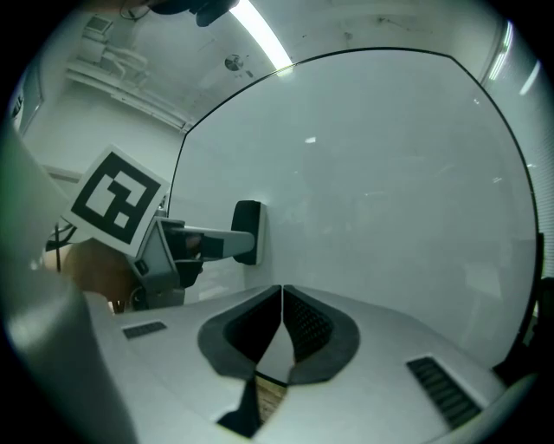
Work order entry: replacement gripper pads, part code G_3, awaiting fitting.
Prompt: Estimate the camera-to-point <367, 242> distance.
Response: Point <367, 242> sits about 16 centimeters away.

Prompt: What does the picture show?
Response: A wide-angle view from a gripper facing a large whiteboard, with a second marker-tagged device holding a dark pad against the board.

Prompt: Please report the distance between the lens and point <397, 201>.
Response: Estimated at 14 centimeters.

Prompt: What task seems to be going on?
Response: Wiping a whiteboard

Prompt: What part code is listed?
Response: The part code listed is G_3.

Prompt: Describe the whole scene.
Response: A fisheye view shows a grey gripper with black finger pads in front of a large whiteboard with a dark frame. On the left, another device with a square black-and-white marker on it reaches toward a dark eraser-like object against the board. Bright ceiling lights and pipes are visible at the top of the room.

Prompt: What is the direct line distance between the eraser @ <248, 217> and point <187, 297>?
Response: ~39 centimeters

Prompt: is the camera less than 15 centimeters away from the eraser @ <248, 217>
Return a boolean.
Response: False

